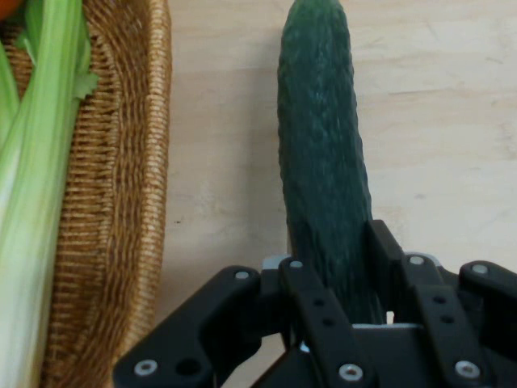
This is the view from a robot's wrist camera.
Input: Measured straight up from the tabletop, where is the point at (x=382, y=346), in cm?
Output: about 16.6 cm
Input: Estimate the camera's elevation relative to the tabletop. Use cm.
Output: about 28.3 cm
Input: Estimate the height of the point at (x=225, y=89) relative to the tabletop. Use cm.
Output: about 0.0 cm
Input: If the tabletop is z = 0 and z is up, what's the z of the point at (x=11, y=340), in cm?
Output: about 6.0 cm
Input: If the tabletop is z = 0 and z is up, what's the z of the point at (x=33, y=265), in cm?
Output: about 5.6 cm
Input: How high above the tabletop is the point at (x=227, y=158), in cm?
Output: about 0.0 cm
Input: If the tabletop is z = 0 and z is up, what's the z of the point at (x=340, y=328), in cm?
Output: about 17.0 cm
